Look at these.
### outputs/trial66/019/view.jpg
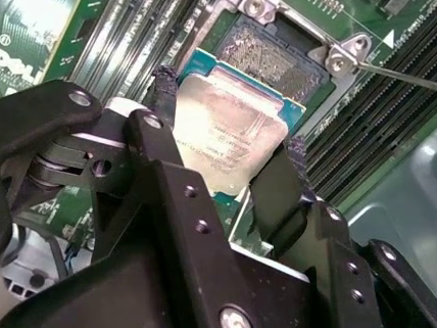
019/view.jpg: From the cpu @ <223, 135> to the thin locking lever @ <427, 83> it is 3.0 inches.
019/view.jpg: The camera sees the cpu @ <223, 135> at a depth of 5.7 inches.
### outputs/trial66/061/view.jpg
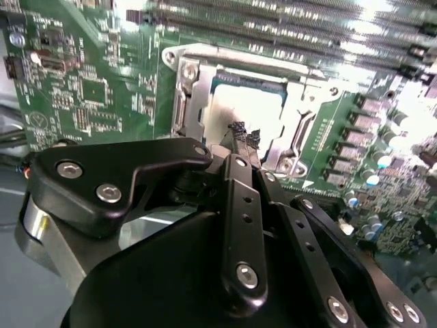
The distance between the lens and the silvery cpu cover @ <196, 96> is 6.1 inches.
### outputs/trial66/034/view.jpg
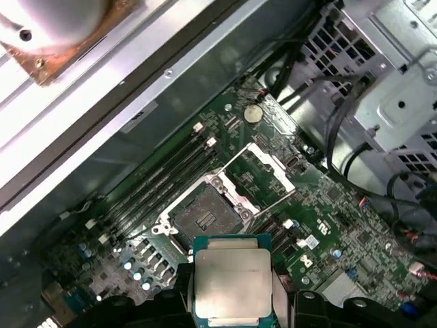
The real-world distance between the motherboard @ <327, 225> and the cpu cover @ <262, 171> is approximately 3.6 inches.
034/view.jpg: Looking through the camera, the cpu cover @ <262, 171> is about 11.5 inches away.
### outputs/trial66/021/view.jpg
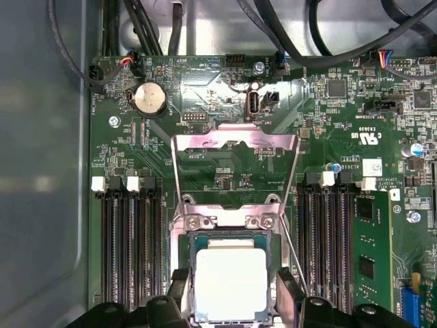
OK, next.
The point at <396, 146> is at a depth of 7.0 inches.
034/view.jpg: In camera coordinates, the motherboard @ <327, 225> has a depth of 11.5 inches.
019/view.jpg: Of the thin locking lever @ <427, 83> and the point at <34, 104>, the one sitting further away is the thin locking lever @ <427, 83>.
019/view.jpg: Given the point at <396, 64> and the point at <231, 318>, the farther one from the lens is the point at <396, 64>.
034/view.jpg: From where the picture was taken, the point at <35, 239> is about 9.1 inches away.
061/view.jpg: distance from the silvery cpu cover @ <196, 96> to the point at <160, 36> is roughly 1.5 inches
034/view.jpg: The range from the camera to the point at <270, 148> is 11.6 inches.
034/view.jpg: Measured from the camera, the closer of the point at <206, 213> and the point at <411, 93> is the point at <411, 93>.
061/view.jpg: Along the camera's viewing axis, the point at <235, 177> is 4.2 inches out.
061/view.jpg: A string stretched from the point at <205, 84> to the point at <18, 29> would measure 4.3 inches.
